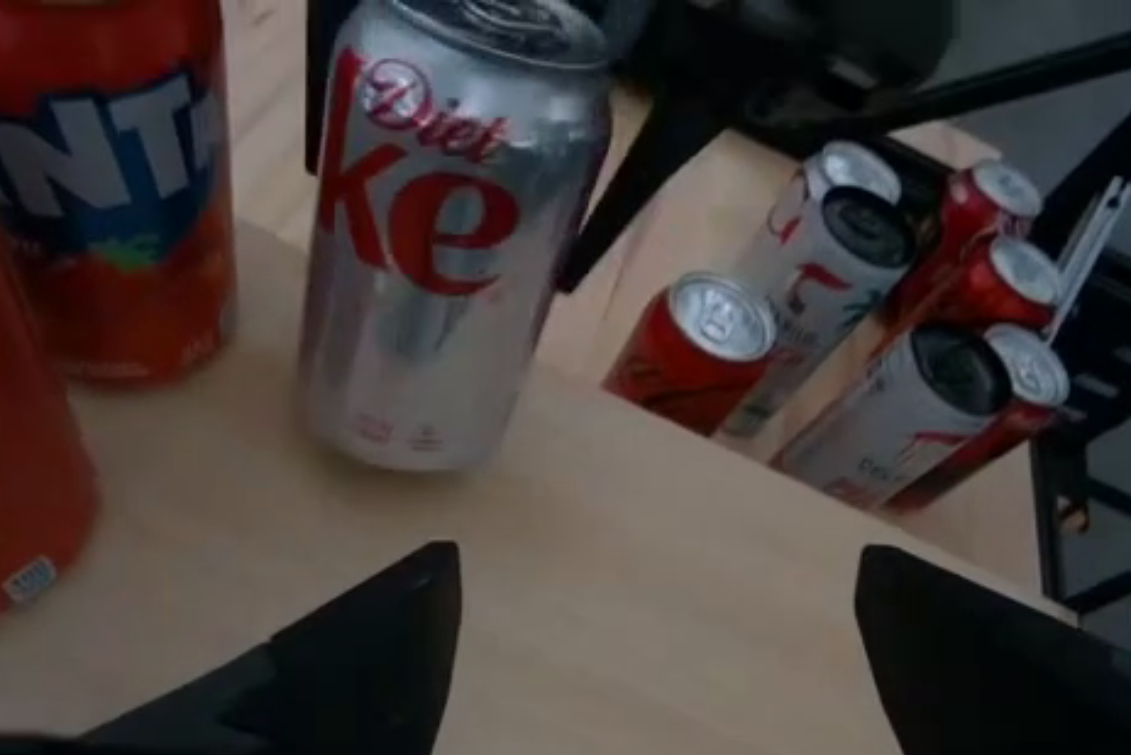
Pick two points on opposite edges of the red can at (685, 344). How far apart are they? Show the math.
Physical span ~ 6.2 cm
Endpoints: (640, 318), (754, 384)
Span in the image = sqrt((754 - 640)**2 + (384 - 318)**2) = 132 px
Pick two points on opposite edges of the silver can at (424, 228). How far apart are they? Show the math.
Physical span ~ 5.4 cm
Endpoints: (319, 218), (564, 243)
Span in the image = sqrt((564 - 319)**2 + (243 - 218)**2) = 246 px
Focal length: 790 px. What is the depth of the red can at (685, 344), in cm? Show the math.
Distance = focal length * physical span / span in the image = 790 * 6.2 / 132 = 37.1 cm
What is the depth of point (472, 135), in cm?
15.4
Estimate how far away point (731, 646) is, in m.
0.256
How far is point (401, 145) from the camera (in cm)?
15.4
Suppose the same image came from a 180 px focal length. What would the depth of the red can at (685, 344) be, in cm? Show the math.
Distance = focal length * physical span / span in the image = 180 * 6.2 / 132 = 8.5 cm
